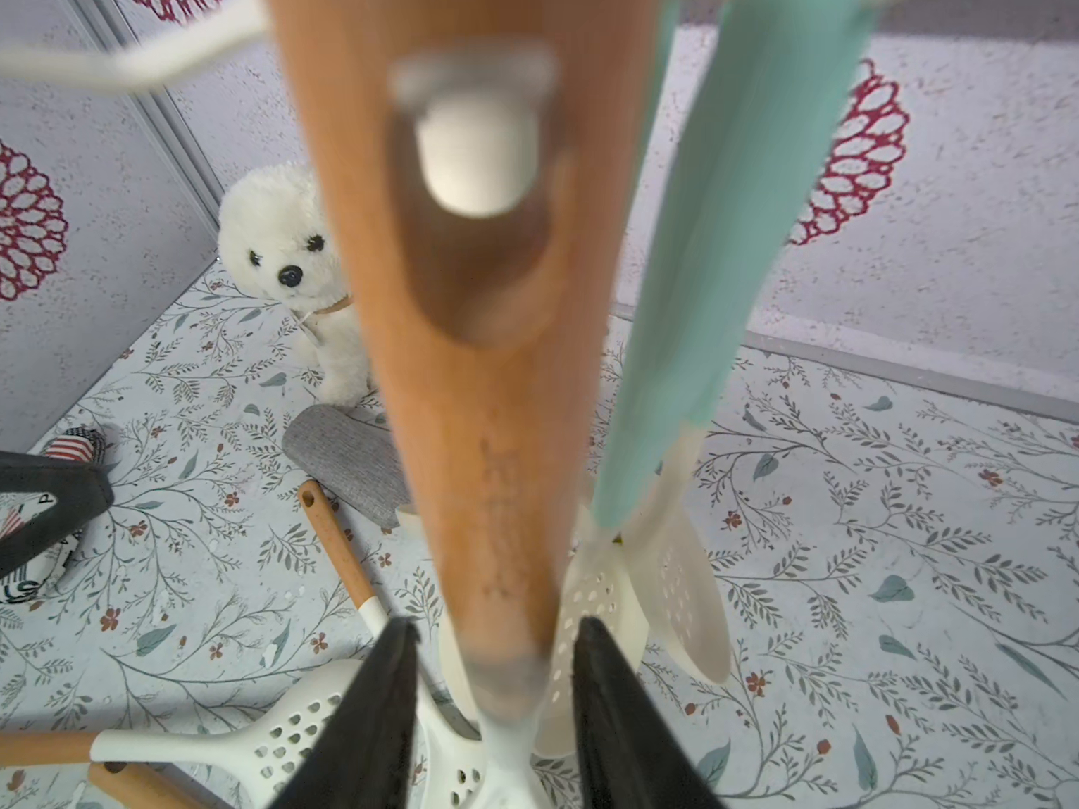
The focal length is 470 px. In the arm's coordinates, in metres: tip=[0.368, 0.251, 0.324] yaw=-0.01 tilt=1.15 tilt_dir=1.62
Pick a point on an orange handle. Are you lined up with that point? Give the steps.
Orange handle: pixel (134, 784)
Where the gripper would land if lowered vertically: (496, 647)
Error right in the image ≈ -0.293 m
Error up in the image ≈ -0.022 m
Image right, in the arm's axes = (cos(yaw), sin(yaw)) = (cos(-0.01), sin(-0.01)) = (1.000, -0.010)
Image up, in the arm's axes = (-sin(yaw), cos(yaw)) = (0.010, 1.000)
Move = error right · image right + error up · image up = -0.293 · (1.000, -0.010) + (-0.022) · (0.010, 1.000) = (-0.293, -0.019) m
Target = tip + move = (0.368, 0.251) + (-0.293, -0.019) = (0.075, 0.232) m
Length of the move = √((-0.293)² + (-0.019)²) = 0.294 m
Lined up (within 0.02 m)? 0.294 ≥ 0.02, so no
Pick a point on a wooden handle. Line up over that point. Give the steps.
Wooden handle: pixel (313, 499)
Where the gripper would land if lowered vertically: (496, 647)
Error right in the image ≈ -0.212 m
Error up in the image ≈ 0.176 m
Image right, in the arm's axes = (cos(yaw), sin(yaw)) = (cos(-0.01), sin(-0.01)) = (1.000, -0.010)
Image up, in the arm's axes = (-sin(yaw), cos(yaw)) = (0.010, 1.000)
Move = error right · image right + error up · image up = -0.212 · (1.000, -0.010) + 0.176 · (0.010, 1.000) = (-0.210, 0.178) m
Target = tip + move = (0.368, 0.251) + (-0.210, 0.178) = (0.158, 0.429) m
Length of the move = √((-0.210)² + 0.178²) = 0.275 m
Lined up before moving (within 0.02 m)? 0.275 ≥ 0.02, so no
